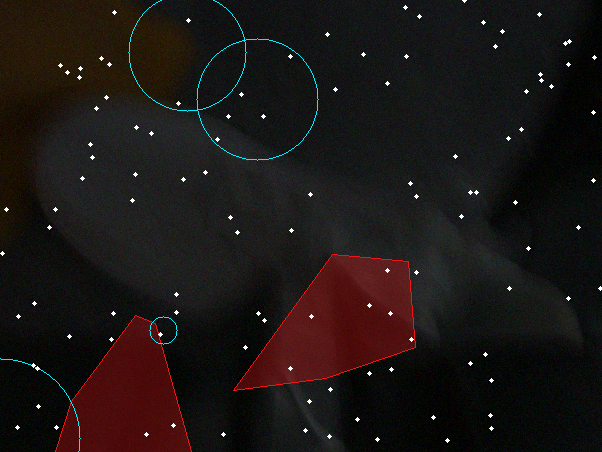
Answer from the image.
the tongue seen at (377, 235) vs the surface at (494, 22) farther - the surface at (494, 22)
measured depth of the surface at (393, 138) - 28.8 cm
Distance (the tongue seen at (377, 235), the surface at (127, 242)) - 11.3 cm
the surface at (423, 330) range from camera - 15.0 cm
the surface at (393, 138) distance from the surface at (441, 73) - 8.0 cm
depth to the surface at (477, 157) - 32.0 cm
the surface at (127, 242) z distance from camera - 16.9 cm
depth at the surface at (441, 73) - 31.2 cm
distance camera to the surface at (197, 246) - 16.6 cm
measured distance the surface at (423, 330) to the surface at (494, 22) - 32.7 cm
